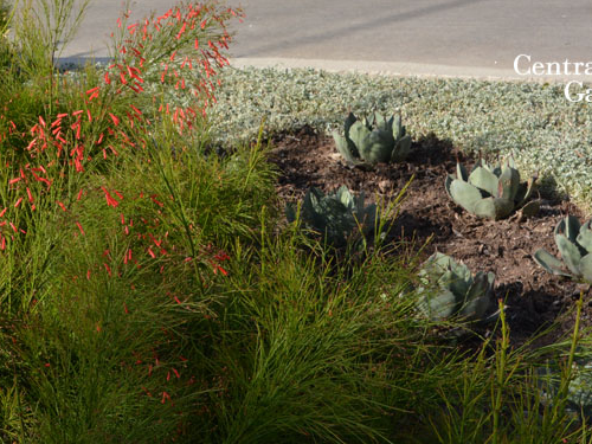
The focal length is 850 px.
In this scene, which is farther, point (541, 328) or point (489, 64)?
point (489, 64)

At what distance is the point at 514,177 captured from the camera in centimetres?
391

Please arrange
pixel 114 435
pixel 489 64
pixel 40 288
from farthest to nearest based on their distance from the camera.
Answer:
pixel 489 64, pixel 40 288, pixel 114 435

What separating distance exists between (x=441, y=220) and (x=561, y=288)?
705mm

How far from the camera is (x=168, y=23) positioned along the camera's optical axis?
4.24 metres

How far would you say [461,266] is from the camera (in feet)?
9.92

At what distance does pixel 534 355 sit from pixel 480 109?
3.01 m

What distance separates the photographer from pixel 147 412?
2.16 m

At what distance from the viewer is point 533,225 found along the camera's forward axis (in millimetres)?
3988

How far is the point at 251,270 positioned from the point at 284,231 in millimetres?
530

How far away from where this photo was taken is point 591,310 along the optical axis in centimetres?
335

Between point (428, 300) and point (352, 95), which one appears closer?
point (428, 300)

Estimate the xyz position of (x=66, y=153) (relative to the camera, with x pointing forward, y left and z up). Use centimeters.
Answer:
(344, 94, 28)

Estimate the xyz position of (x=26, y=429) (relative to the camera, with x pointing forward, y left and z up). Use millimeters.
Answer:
(2219, 715, -551)

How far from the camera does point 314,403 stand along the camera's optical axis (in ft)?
7.15

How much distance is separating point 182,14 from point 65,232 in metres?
1.84

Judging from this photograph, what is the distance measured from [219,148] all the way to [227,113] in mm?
621

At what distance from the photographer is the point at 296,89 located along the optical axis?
18.3 ft

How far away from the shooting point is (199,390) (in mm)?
2386

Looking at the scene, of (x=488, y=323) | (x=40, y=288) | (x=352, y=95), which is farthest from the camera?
(x=352, y=95)

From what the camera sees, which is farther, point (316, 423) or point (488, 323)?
point (488, 323)

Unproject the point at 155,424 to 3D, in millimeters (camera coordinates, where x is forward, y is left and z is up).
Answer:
(2058, 342, -494)

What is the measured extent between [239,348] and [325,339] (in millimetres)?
350
